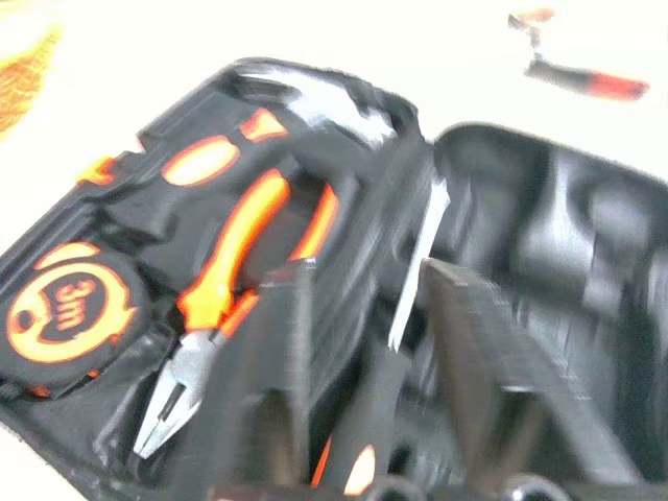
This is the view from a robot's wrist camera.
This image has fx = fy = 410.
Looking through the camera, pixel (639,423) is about 15.6 cm away.
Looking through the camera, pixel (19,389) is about 14.7 cm away.
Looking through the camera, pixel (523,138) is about 23.0 cm away.
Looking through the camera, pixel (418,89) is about 30.5 cm away.
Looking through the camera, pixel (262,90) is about 26.1 cm away.
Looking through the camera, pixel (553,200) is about 21.3 cm away.
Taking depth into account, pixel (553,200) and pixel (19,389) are 25.3 cm apart.
